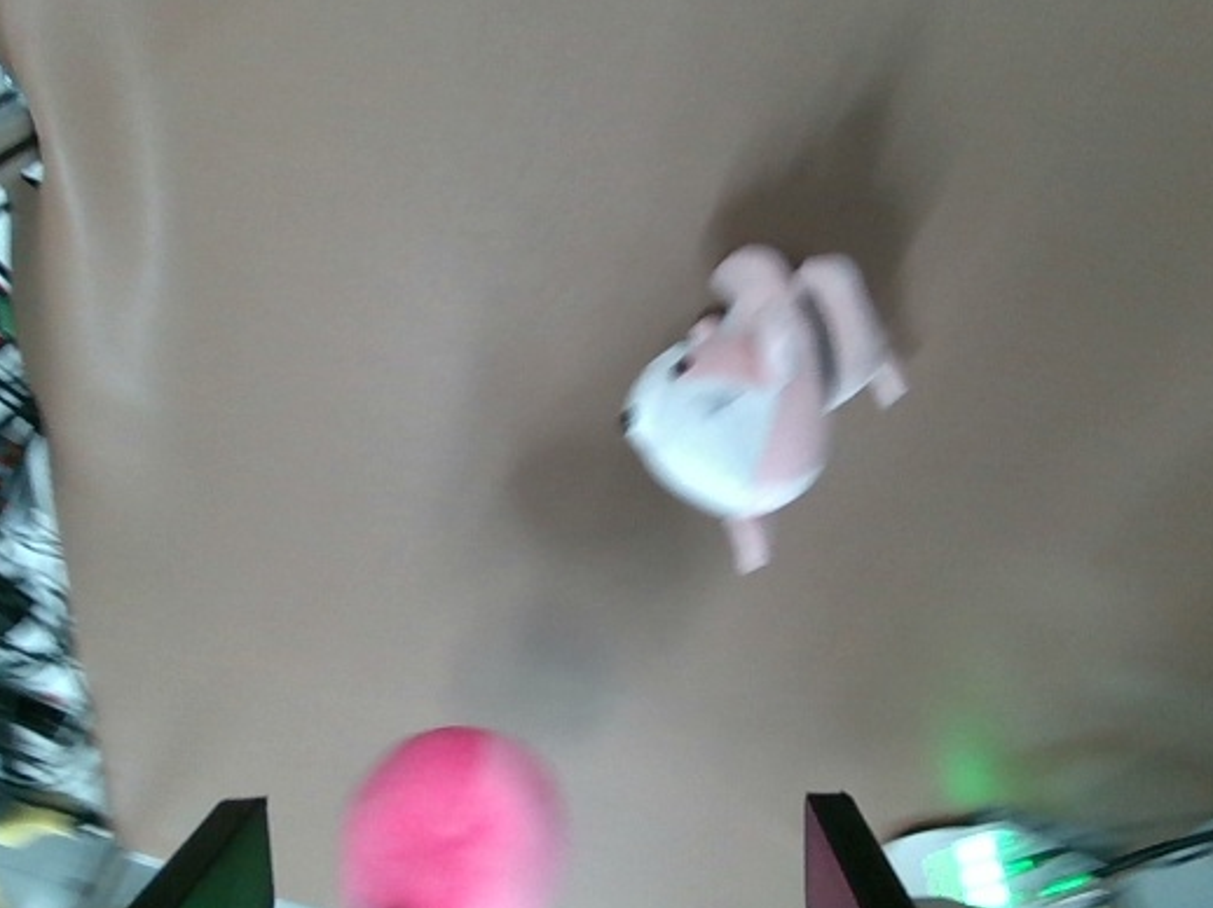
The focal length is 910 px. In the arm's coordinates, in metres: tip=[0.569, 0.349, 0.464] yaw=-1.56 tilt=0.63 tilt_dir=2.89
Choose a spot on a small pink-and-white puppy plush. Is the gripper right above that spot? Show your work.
Small pink-and-white puppy plush: pixel (724, 415)
Going straight down, the gripper lands at: (721, 49)
Gap right in the picture ≈ 0.024 m
Gap up in the picture ≈ -0.136 m
Picture right, in the arm's axes = (cos(yaw), sin(yaw)) = (cos(-1.56), sin(-1.56)) = (0.011, -1.000)
Picture up, in the arm's axes = (-sin(yaw), cos(yaw)) = (1.000, 0.011)
Move = gap right × picture right + gap up × picture up = 0.024 × (0.011, -1.000) + (-0.136) × (1.000, 0.011) = (-0.136, -0.025) m
Target = tip + move = (0.569, 0.349) + (-0.136, -0.025) = (0.433, 0.324) m
Length of the move = √((-0.136)² + (-0.025)²) = 0.138 m
Lined up (within 0.02 m)? 0.138 ≥ 0.02, so no
